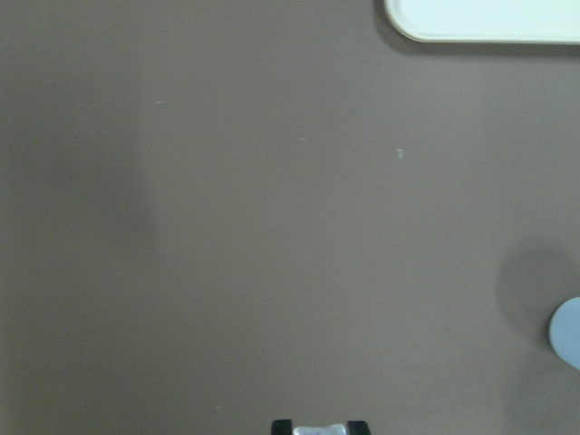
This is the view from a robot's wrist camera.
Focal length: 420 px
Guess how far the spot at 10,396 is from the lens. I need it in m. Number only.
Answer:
0.304
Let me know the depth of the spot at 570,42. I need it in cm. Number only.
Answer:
35.7
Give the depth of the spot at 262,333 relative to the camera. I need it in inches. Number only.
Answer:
12.9
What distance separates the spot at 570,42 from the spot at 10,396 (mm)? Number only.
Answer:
526
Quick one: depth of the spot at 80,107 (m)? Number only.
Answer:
0.311
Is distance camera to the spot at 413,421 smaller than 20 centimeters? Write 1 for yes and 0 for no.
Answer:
0
